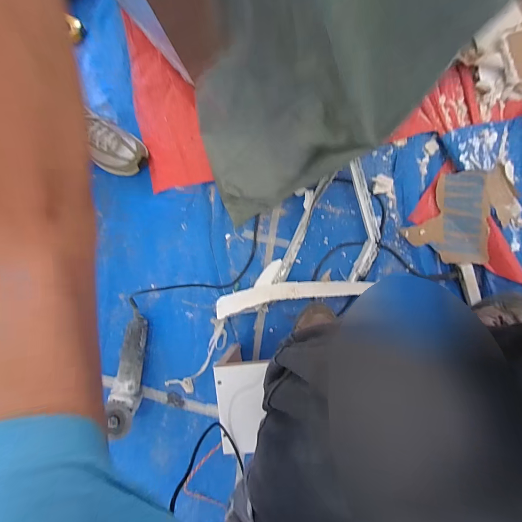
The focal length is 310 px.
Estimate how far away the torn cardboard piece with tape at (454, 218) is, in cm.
70.4
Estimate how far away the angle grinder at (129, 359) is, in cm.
77.5
